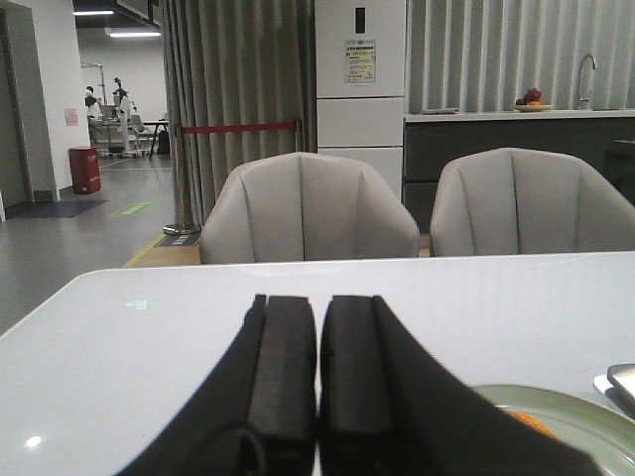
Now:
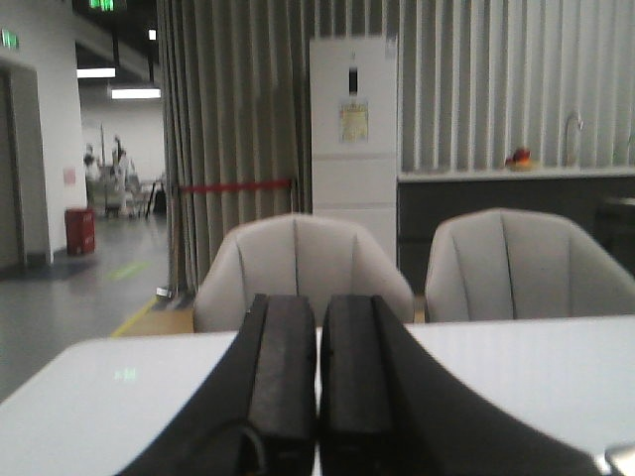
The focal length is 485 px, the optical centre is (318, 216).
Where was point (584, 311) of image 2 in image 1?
[589, 249]
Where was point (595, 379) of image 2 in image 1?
[597, 309]
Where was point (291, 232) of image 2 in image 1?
[296, 169]
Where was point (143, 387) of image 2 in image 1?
[153, 313]
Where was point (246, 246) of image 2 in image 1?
[251, 182]
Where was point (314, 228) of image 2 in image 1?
[319, 165]
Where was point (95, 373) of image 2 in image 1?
[106, 300]
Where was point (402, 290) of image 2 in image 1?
[407, 226]
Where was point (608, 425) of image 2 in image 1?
[608, 351]
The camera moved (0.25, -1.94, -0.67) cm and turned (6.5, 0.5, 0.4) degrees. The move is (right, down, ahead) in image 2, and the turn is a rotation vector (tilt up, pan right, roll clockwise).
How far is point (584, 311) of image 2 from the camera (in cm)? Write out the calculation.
Same point in image 1: (589, 249)
Lens distortion: small
Without the rotation = (589, 249) rotated by (-6.5, -0.5, -0.4) degrees = (588, 303)
Parallax in y = 303 - 311 = -8 px, too small to triangulate
Depth by eye ≈ 113.0 cm
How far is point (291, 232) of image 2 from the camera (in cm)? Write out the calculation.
Same point in image 1: (296, 169)
Lens distortion: small
Without the rotation = (296, 169) rotated by (-6.5, -0.5, -0.4) degrees = (292, 224)
Parallax in y = 224 - 232 = -8 px, too small to triangulate
Depth by eye ≈ 119.8 cm
